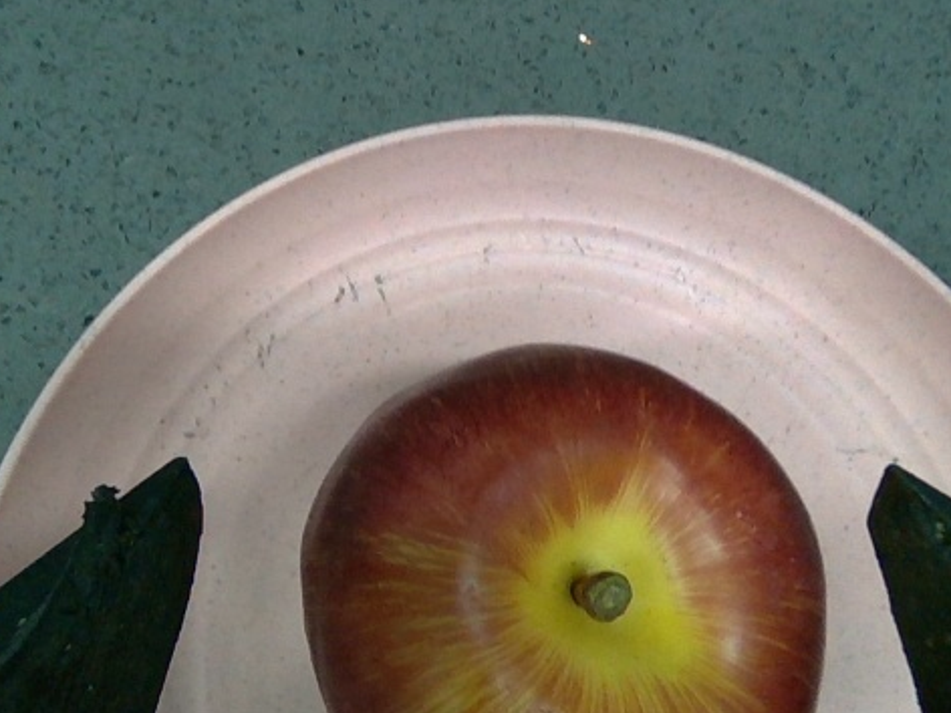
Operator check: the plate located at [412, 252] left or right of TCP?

Left, no doubt.

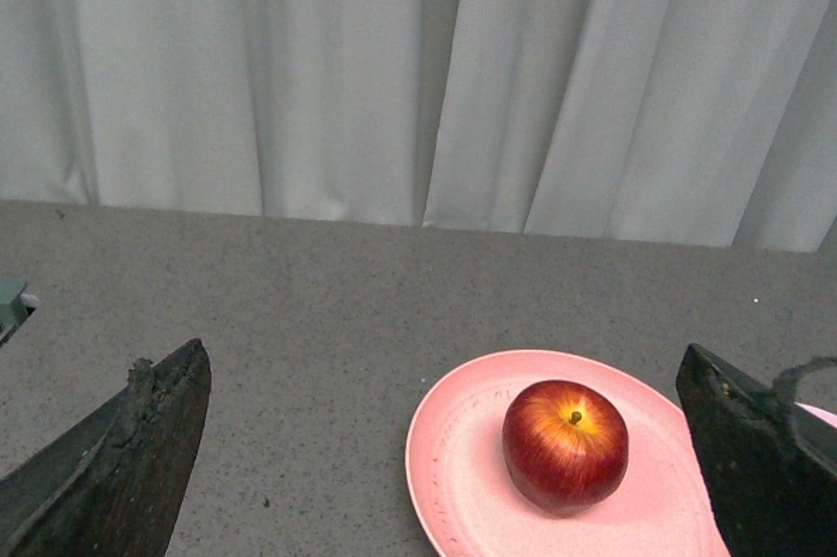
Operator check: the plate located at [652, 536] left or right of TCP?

Right, no doubt.

